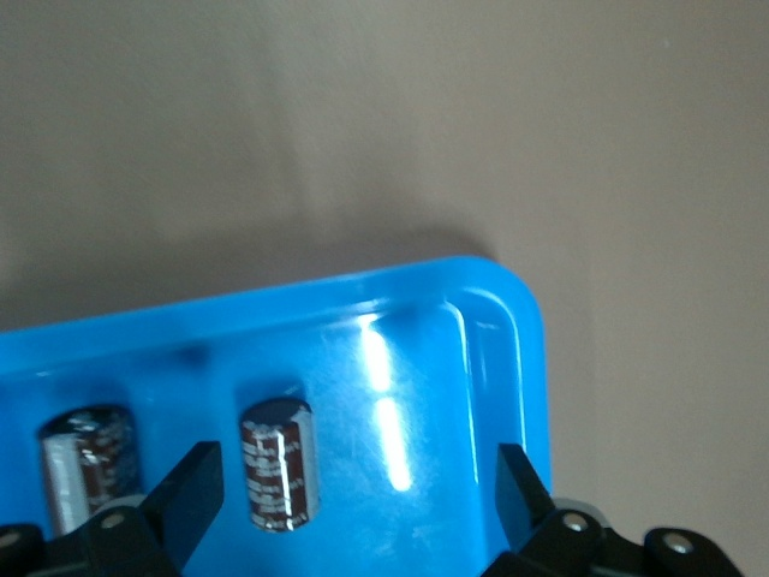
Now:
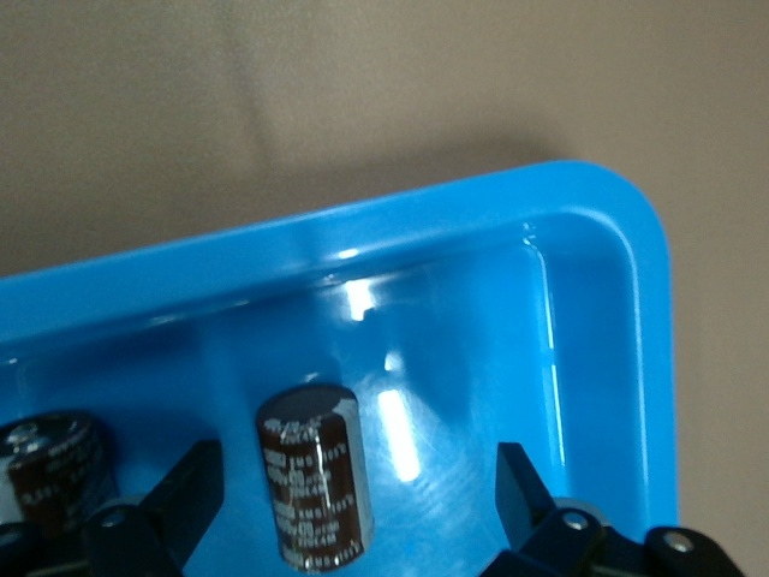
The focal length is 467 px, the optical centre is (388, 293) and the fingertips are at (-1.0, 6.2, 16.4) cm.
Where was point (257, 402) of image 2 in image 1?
[242, 407]
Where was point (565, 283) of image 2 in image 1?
[477, 336]
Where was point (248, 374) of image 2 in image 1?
[237, 386]
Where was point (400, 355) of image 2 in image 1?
[350, 380]
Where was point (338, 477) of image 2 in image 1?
[292, 465]
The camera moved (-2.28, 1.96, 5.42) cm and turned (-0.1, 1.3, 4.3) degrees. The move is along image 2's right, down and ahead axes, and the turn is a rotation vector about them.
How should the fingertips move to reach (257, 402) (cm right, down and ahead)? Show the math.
In image 1: (242, 407)
Lens distortion: small
Corrected for the turn = (242, 407) rotated by (0.1, -1.3, -4.3) degrees = (239, 418)
Shift in x = 239 - 257 = -18 px
Pixels from centre = 239 - 388 = -149 px
Depth = (focal length × move right - pixels from centre × move ahead) / shift = (467 × (-2.28) - (-149) × 5.42) / (-18) = (-1064.76 - (-807.58)) / (-18) = -257.18 / (-18) = 14.3 cm
Right of the camera = (x - centre x) × depth / focal length = (257 - 388) × 14.3 / 467 = -4.0 cm
Down from the camera = (y - centre y) × depth / focal length = (402 - 293) × 14.3 / 467 = 3.3 cm
Offset = (right, down, depth) - fingertips = (-4.0, 3.3, 14.3) - (-1.0, 6.2, 16.4) = (-3.0, -2.9, -2.1) cm
Is that point where the fingertips would close? no
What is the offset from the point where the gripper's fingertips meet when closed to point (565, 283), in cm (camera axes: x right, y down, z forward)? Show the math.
In image 1: (477, 336)
Lens distortion: small
Corrected for the turn = (477, 336) rotated by (0.1, -1.3, -4.3) degrees = (469, 329)
Shift in x = 469 - 565 = -96 px
Pixels from centre = 469 - 388 = 81 px
Depth = (focal length × move right - pixels from centre × move ahead) / shift = (467 × (-2.28) - 81 × 5.42) / (-96) = (-1064.76 - 439.02) / (-96) = -1503.78 / (-96) = 15.7 cm
Right of the camera = (x - centre x) × depth / focal length = (565 - 388) × 15.7 / 467 = 6.0 cm
Down from the camera = (y - centre y) × depth / focal length = (283 - 293) × 15.7 / 467 = -0.3 cm
Offset = (right, down, depth) - fingertips = (6.0, -0.3, 15.7) - (-1.0, 6.2, 16.4) = (7.0, -6.5, -0.7) cm
Is that point where the fingertips would close? no
